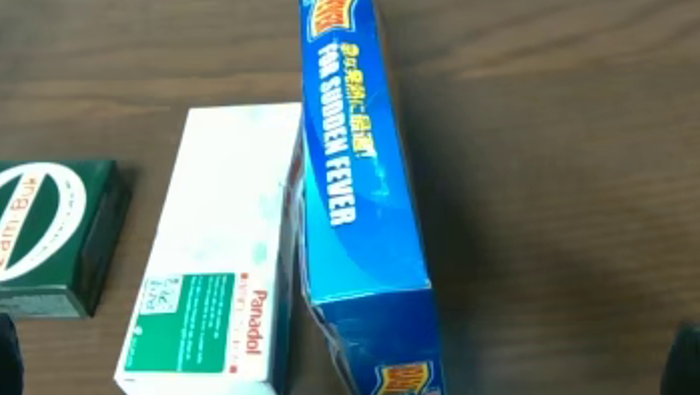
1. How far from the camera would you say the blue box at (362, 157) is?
14.9 cm.
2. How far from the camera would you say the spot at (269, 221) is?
23.6 cm.
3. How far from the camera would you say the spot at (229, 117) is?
27.2 cm.
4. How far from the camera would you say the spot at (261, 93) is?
32.1 cm.
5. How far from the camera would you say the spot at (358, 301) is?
13.4 cm.
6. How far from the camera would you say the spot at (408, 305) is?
13.6 cm.
